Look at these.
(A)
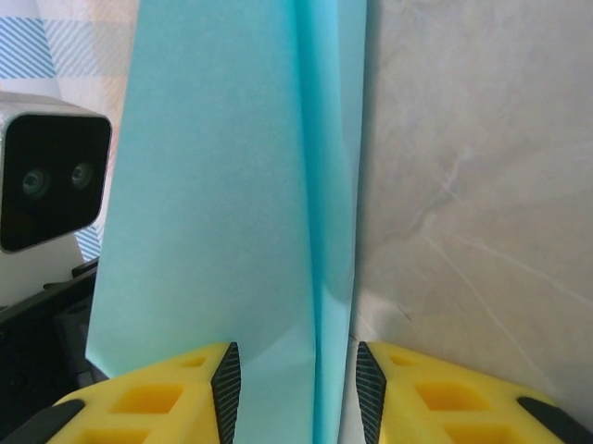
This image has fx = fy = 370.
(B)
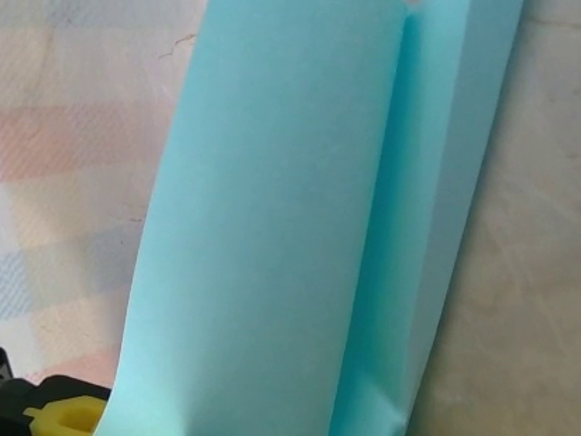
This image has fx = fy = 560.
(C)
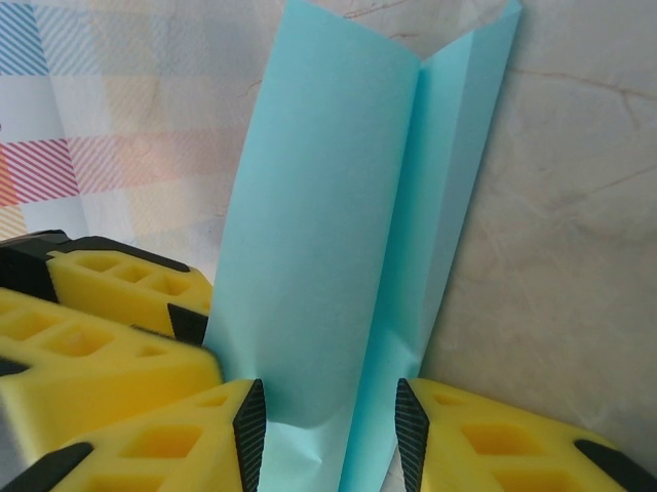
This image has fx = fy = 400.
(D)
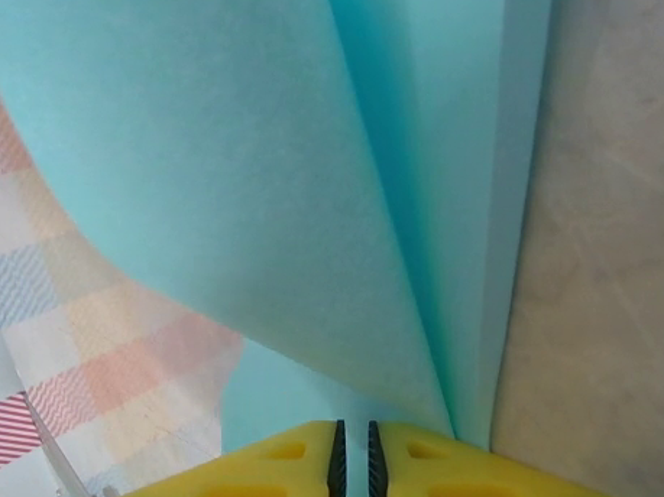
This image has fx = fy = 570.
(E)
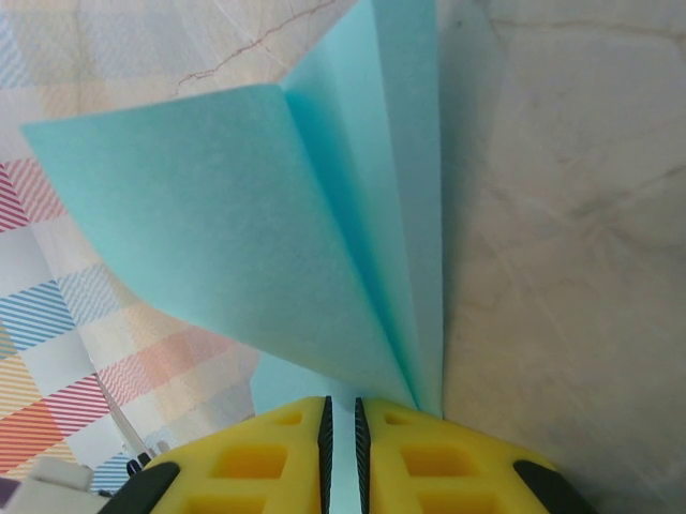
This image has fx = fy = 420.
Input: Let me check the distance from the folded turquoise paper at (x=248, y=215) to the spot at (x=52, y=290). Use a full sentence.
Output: The real-world distance between the folded turquoise paper at (x=248, y=215) and the spot at (x=52, y=290) is approximately 70.3 cm.
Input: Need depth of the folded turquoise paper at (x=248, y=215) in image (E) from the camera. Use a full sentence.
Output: The camera is separated from the folded turquoise paper at (x=248, y=215) in image (E) by 6.3 cm.
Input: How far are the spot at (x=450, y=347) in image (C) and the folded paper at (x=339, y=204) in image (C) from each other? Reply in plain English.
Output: Straight-line distance, the spot at (x=450, y=347) in image (C) to the folded paper at (x=339, y=204) in image (C): 3.8 cm.
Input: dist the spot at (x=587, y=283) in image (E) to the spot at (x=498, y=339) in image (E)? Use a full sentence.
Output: The straight-line distance between the spot at (x=587, y=283) in image (E) and the spot at (x=498, y=339) in image (E) is 1.6 cm.
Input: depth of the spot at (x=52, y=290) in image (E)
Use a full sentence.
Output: The distance between the lens and the spot at (x=52, y=290) in image (E) is 62.8 cm.
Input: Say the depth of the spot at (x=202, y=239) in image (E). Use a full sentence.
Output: The distance from the camera to the spot at (x=202, y=239) in image (E) is 6.6 cm.
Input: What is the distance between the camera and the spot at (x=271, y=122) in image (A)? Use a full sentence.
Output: In camera coordinates, the spot at (x=271, y=122) in image (A) has a depth of 8.4 cm.
